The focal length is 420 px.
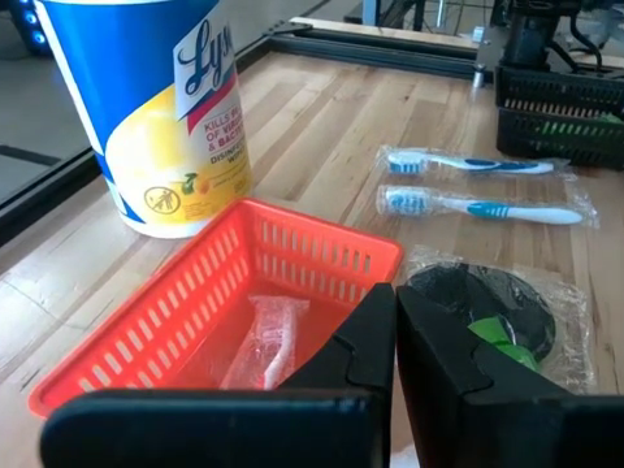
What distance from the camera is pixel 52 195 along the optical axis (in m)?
0.367

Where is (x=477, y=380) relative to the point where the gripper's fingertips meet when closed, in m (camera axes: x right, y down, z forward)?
(0.003, 0.001, -0.049)

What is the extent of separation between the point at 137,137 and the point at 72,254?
11.1 cm

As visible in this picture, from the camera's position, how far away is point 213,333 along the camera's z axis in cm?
26.0

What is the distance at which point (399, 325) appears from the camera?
0.089m

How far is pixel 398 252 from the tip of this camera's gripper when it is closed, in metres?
0.125

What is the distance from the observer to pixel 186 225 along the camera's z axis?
319 mm

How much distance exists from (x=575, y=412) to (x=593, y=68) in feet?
2.151

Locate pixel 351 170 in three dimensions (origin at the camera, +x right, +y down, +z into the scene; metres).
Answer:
(0.038, -0.059, 0.393)

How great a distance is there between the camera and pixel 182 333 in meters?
0.244

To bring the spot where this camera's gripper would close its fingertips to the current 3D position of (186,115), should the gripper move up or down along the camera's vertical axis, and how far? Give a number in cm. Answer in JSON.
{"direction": "up", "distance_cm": 9.3}

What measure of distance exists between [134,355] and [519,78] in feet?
1.495

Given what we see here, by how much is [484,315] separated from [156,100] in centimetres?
23.3

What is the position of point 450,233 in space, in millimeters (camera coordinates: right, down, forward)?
(109, 0, 323)

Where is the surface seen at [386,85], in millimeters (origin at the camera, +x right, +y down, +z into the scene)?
(98, -193, 541)

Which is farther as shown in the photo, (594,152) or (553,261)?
(594,152)

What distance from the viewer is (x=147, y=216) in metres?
0.314

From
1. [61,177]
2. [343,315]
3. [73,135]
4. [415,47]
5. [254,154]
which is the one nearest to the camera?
[343,315]

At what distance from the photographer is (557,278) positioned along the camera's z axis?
0.926ft

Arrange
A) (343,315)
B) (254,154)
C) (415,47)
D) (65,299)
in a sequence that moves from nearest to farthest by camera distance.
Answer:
(343,315) < (65,299) < (254,154) < (415,47)

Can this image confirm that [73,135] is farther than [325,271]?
Yes

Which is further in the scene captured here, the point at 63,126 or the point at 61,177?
the point at 63,126

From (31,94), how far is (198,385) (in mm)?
3152

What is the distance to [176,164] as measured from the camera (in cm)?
28.7

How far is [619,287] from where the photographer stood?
273 mm

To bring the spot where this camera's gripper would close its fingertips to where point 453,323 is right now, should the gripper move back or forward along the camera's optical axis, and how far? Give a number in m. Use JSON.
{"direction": "back", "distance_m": 0.028}

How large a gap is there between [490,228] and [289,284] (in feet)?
0.553
